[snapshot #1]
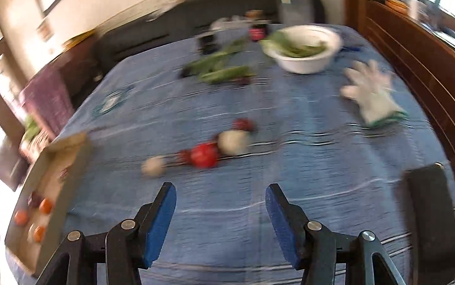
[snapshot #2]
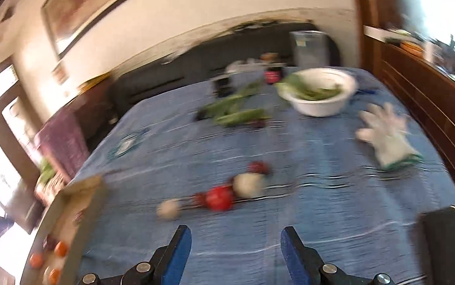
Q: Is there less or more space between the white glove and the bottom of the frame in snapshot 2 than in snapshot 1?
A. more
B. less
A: B
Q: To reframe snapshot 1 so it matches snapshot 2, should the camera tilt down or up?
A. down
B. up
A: B
